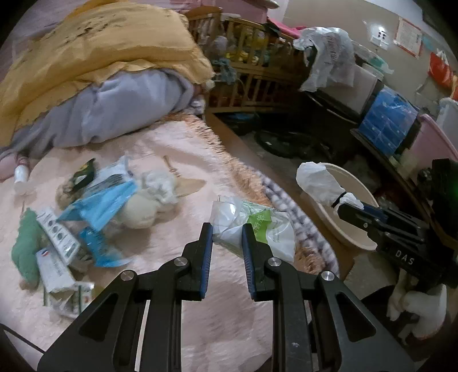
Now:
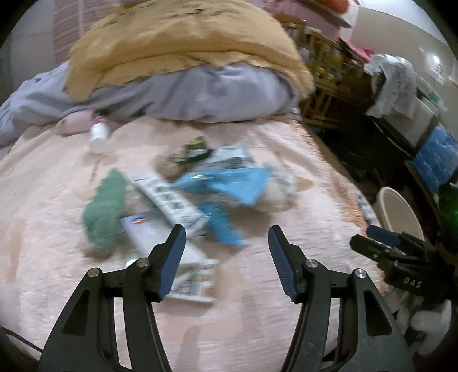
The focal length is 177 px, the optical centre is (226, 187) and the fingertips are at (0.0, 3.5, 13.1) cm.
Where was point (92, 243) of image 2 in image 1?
[23, 278]
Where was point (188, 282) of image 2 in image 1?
[76, 304]
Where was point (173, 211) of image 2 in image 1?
[58, 242]
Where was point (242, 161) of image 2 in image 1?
[122, 177]
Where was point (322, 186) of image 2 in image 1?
[219, 182]
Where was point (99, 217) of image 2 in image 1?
[19, 255]
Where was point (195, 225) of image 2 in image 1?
[72, 252]
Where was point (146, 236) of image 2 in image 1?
[48, 266]
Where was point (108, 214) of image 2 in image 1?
[24, 251]
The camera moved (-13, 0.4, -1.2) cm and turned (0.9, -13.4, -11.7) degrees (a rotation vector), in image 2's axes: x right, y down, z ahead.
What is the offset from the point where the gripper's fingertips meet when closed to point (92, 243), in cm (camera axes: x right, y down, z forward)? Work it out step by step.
In image 1: (23, 278)
Lens distortion: too large to triangulate
Depth by eye ≈ 17.7 cm
Right of the camera ≈ -18.1 cm
Down from the camera ≈ 7.6 cm
From the fingertips = (right, down, depth) − fingertips = (-18.1, 7.6, 17.7) − (0.0, 3.5, 13.1) = (-18.1, 4.1, 4.6) cm
Between the fingers? no
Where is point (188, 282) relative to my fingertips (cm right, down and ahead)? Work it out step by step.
In image 1: (76, 304)
Lens distortion: too large to triangulate
Depth by eye ≈ 16.6 cm
Right of the camera ≈ -4.1 cm
Down from the camera ≈ 10.2 cm
From the fingertips = (right, down, depth) − fingertips = (-4.1, 10.2, 16.6) − (0.0, 3.5, 13.1) = (-4.1, 6.7, 3.5) cm
Between the fingers? no
